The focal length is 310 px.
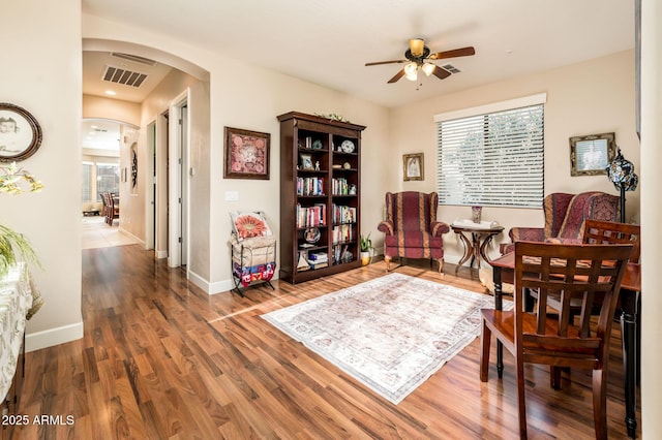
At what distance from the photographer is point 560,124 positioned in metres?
3.90

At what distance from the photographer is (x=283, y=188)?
158 inches

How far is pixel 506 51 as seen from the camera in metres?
3.41

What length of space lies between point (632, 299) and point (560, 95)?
339 cm

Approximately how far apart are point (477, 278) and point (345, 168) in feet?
7.68

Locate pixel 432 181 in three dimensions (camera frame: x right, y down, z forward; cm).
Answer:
(171, -65, 518)

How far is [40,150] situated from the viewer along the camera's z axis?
222 centimetres

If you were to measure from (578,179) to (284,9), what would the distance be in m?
3.83

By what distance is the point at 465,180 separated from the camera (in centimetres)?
480

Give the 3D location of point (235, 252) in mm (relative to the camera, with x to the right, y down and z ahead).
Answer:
(-1095, 373, 3533)

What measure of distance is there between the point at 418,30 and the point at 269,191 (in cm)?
242

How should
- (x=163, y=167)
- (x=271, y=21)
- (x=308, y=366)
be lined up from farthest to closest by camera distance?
(x=163, y=167) > (x=271, y=21) > (x=308, y=366)

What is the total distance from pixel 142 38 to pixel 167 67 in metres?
1.49

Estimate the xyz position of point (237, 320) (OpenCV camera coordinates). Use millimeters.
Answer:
(-842, 908, 2777)

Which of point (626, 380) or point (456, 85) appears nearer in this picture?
point (626, 380)

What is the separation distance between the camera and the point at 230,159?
3.56 m

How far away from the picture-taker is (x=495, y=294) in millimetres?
2041

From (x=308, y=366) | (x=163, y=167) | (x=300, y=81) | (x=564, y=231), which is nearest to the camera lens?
(x=308, y=366)

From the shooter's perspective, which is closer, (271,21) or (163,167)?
(271,21)

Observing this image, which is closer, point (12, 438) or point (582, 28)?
point (12, 438)

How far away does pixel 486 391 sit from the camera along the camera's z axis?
5.93 feet

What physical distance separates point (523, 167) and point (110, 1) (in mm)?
4878

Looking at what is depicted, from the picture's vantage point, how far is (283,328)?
2.60 m
